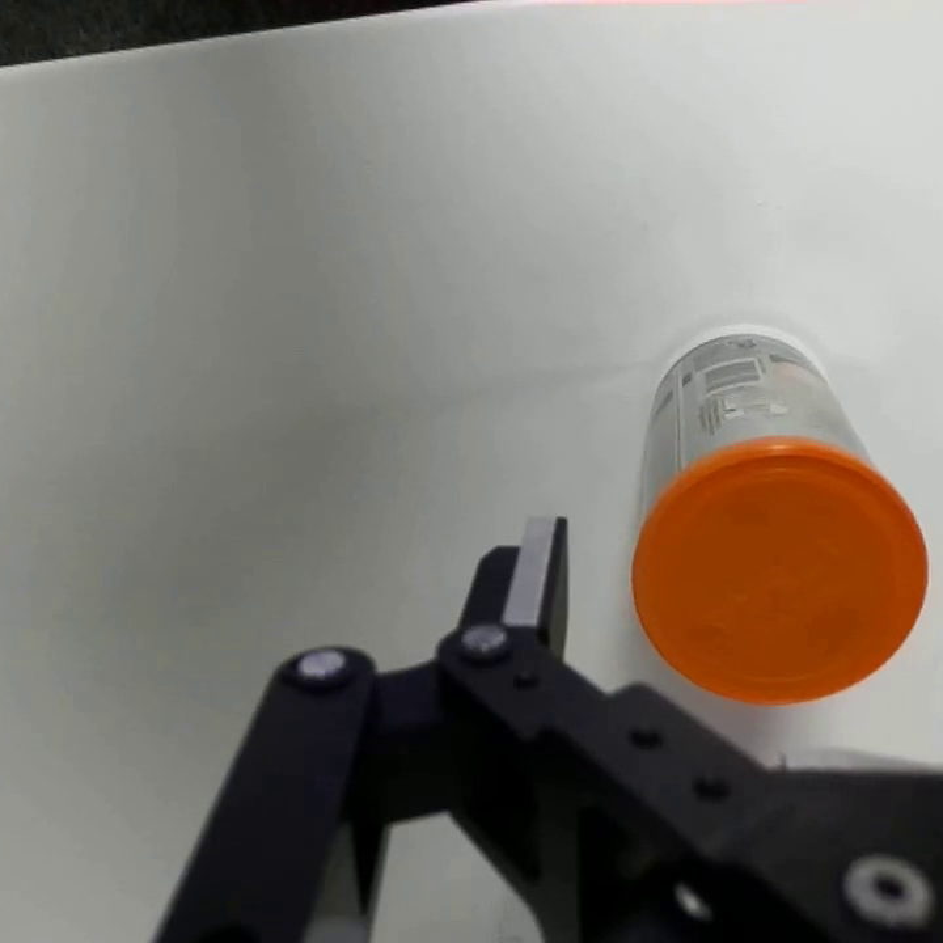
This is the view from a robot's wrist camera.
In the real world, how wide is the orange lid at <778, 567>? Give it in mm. 77 mm
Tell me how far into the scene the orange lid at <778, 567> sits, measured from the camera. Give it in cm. 23.7 cm
